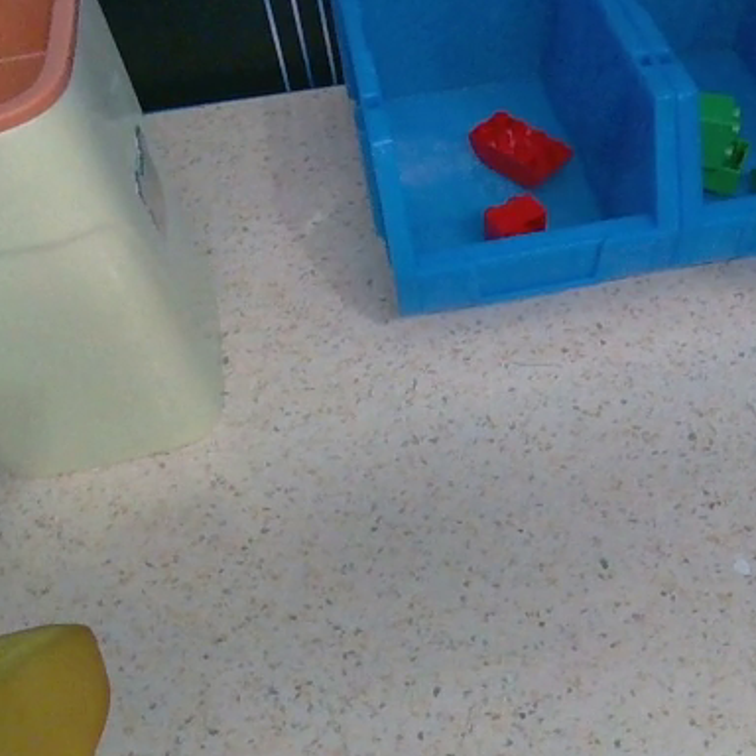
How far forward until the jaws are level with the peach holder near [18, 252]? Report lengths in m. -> approx. 0.193 meters
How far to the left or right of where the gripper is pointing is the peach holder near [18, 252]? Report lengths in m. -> 0.165 meters left
